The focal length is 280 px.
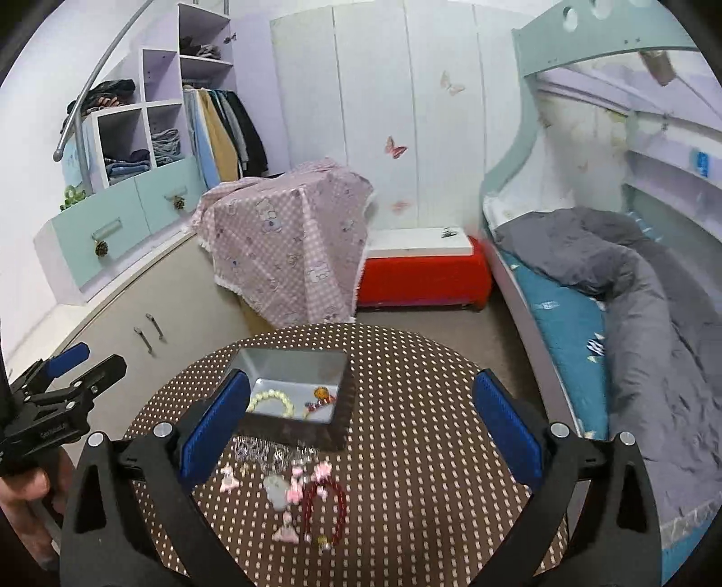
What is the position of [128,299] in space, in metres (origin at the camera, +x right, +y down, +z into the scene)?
(-0.698, 0.015, 0.633)

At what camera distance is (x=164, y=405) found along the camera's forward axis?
1.065 feet

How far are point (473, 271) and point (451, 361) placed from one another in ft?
3.66

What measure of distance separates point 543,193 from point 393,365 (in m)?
1.60

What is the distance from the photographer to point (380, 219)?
163.3cm

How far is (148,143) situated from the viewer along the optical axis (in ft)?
2.34

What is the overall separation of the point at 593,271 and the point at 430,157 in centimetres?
103.1

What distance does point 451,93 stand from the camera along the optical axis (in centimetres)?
115.3

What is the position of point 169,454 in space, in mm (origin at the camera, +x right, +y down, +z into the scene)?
(-52, 44, 54)

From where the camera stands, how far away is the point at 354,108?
1282 millimetres

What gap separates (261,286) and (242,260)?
13.0 cm

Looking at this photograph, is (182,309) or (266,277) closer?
(182,309)

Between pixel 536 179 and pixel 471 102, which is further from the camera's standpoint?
pixel 536 179

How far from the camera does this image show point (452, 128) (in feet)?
4.16

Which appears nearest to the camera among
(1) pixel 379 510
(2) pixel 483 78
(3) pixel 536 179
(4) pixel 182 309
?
(1) pixel 379 510

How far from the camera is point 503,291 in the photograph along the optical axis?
1170 mm

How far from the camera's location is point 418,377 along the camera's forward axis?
1.110 feet

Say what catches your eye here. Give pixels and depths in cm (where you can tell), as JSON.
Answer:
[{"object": "dark red bead bracelet", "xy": [324, 505]}, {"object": "amber bead", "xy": [321, 395], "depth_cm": 32.6}, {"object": "round brown dotted table", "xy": [406, 407], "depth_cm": 30.5}, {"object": "pale green bead bracelet", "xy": [270, 401]}, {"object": "metal tin", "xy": [289, 360], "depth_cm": 32.5}, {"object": "silver chain", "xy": [261, 449]}]
